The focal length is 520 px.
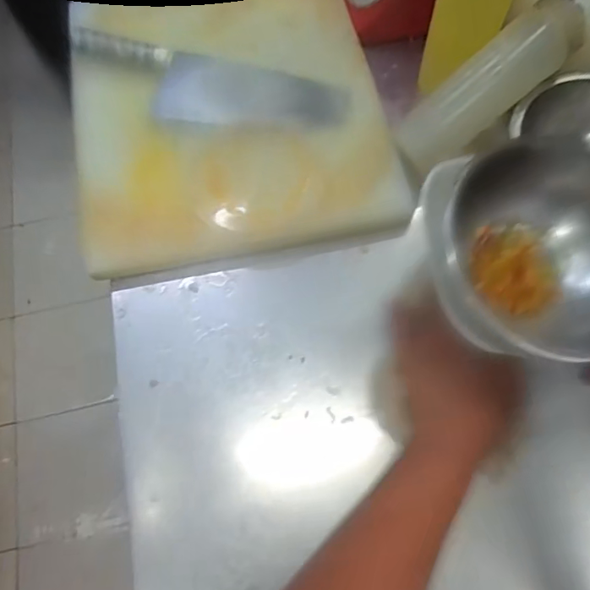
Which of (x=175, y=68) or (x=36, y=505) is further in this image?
(x=36, y=505)

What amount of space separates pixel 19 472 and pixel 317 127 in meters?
1.212

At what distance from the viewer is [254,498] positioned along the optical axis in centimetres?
45.0

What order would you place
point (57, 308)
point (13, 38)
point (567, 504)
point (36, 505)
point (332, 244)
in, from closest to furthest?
point (567, 504), point (332, 244), point (36, 505), point (57, 308), point (13, 38)

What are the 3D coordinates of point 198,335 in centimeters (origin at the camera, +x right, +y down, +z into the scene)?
(-9.5, 3.9, 50.9)

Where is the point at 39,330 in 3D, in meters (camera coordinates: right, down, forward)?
(-0.700, 0.096, 1.417)

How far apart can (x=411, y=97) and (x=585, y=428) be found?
0.397 meters

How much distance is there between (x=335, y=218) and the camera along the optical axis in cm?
54.4

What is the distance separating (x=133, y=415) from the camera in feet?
1.561

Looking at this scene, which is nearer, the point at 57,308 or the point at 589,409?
the point at 589,409

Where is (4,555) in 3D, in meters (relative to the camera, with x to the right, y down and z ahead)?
(-0.689, 0.619, 1.229)

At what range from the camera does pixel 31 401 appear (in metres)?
1.367

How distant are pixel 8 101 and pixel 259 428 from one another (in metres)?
1.691

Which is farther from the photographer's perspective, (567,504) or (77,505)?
(77,505)

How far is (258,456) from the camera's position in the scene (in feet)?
1.513

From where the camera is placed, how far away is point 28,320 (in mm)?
1405

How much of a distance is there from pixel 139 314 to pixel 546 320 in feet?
1.192

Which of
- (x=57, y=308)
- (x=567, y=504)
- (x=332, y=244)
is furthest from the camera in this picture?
(x=57, y=308)

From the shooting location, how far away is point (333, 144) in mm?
554

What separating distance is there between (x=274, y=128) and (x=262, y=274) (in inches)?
6.39

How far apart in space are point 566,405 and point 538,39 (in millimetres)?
334

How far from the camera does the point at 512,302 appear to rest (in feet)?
1.237

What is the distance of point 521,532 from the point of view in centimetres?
42.9
